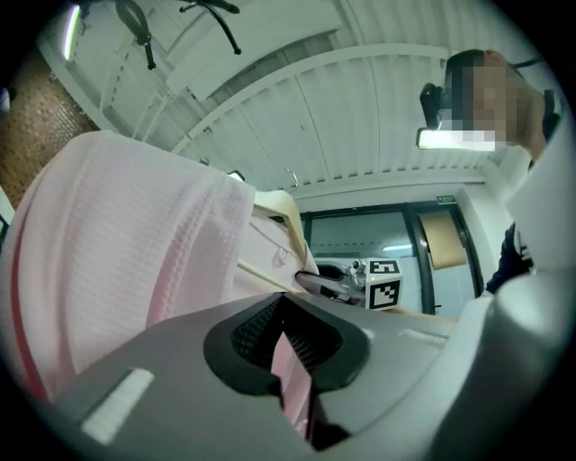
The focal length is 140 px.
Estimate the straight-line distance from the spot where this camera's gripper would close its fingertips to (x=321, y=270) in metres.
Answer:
0.194

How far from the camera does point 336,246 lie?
74.25 inches

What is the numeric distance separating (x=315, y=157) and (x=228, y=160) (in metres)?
1.319

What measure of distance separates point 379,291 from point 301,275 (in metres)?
0.135

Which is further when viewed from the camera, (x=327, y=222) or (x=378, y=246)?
(x=327, y=222)

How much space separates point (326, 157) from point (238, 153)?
1.228 m

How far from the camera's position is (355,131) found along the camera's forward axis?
1.245 meters

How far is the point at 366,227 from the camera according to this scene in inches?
71.31

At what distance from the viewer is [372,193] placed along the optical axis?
5.418 ft

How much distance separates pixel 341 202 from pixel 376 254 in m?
0.897

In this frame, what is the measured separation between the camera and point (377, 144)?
4.246ft

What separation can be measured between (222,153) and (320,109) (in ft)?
4.834

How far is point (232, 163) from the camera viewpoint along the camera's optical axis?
76.62 inches

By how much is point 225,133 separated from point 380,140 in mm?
1946

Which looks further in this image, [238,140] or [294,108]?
[238,140]

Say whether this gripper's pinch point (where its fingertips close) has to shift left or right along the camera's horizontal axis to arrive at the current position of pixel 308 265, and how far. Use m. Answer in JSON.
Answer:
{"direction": "right", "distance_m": 0.036}

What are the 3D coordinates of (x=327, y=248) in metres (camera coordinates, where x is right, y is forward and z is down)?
(0.626, 1.934, 0.306)

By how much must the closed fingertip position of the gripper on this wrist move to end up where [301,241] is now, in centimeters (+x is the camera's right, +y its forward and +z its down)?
(2.0, 12.4, -2.8)

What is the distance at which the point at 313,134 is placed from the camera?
1.397 metres

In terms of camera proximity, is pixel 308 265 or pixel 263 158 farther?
pixel 263 158

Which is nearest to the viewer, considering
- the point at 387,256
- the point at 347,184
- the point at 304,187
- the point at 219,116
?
the point at 219,116

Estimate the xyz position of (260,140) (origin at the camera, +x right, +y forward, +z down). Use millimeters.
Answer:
(-313, 1574, -1125)

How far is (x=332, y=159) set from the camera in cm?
163.5

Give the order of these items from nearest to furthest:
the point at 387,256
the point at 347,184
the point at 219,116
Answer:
the point at 219,116 < the point at 387,256 < the point at 347,184

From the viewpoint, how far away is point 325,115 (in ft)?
3.872

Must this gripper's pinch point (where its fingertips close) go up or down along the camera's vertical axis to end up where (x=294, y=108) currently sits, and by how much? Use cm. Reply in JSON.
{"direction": "up", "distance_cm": 132.4}

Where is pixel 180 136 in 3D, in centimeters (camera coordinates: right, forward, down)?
(-158.4, 152.1, -138.5)
